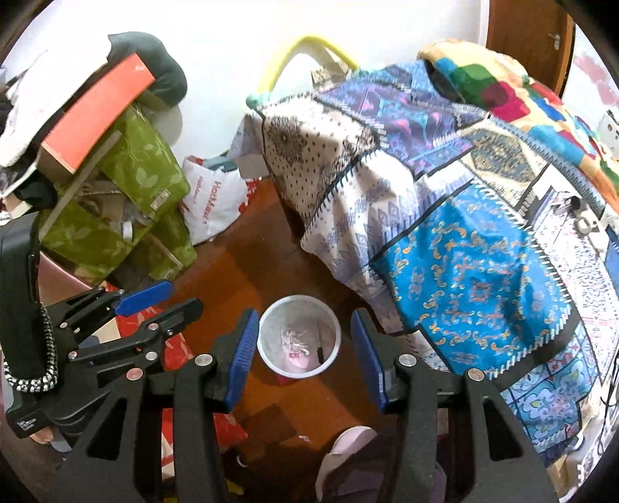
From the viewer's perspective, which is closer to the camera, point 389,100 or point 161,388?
point 161,388

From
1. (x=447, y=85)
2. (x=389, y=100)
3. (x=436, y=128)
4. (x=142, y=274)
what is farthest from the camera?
(x=142, y=274)

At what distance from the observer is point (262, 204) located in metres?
0.916

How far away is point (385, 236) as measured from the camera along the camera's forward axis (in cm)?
28.9

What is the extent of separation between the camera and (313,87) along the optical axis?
3.243 feet

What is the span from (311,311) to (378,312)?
246 mm

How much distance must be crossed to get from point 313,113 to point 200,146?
2.533ft

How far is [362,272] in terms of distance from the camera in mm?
335

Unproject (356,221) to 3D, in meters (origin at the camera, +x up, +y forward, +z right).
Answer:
(0.046, 0.310, 0.072)

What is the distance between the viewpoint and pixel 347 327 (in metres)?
0.661

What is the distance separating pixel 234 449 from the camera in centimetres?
53.1

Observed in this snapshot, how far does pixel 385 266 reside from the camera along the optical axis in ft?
0.988

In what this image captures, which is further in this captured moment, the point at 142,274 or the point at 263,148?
the point at 142,274

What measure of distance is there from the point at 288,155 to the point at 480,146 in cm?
34.8

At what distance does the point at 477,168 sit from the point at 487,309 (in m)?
0.213

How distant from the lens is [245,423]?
0.571 meters

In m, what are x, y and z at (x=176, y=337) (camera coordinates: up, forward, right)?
(-0.264, 0.671, -0.408)

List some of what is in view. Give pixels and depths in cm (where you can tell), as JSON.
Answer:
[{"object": "dark wooden floor", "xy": [248, 271], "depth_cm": 79.6}, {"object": "orange box", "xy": [101, 116]}, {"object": "small white round waste bin", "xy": [267, 337], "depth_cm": 54.0}, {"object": "pale pink slipper", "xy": [341, 453], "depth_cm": 41.7}]
